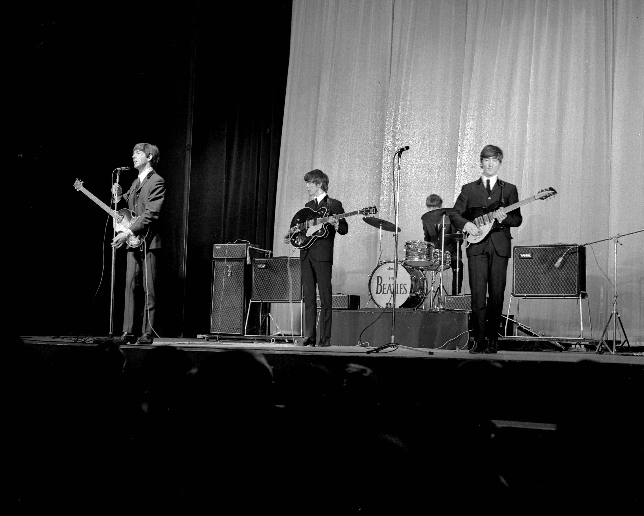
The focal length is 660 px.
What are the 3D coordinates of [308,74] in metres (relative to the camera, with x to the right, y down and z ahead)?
(-0.18, -2.41, 8.65)

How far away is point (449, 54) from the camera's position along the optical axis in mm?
7859

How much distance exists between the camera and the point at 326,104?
27.8 ft

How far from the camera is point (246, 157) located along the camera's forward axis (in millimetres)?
8523

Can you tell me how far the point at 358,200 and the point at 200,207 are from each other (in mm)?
1949

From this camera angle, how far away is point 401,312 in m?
6.05

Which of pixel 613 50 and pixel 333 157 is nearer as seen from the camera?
pixel 613 50

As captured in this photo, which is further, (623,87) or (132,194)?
(623,87)

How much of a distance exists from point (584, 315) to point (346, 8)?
4.80 m

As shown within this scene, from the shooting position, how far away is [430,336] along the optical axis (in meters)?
5.87

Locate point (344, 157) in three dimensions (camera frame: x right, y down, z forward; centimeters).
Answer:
(29, -126, 831)

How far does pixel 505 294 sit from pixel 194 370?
4848mm

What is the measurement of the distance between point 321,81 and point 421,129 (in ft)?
5.08

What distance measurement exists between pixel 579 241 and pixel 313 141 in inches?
139

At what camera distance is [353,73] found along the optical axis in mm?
8312

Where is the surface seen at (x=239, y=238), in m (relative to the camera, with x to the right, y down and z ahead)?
(-1.04, -0.24, 8.30)

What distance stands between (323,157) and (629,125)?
11.7ft

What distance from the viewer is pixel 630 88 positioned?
6.82m

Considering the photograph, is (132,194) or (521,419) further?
(132,194)

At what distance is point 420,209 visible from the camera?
7855mm

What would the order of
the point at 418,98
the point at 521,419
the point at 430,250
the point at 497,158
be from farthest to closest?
the point at 418,98, the point at 430,250, the point at 497,158, the point at 521,419

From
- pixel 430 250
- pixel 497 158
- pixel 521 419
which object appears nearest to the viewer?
pixel 521 419

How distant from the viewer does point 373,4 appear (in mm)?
8297
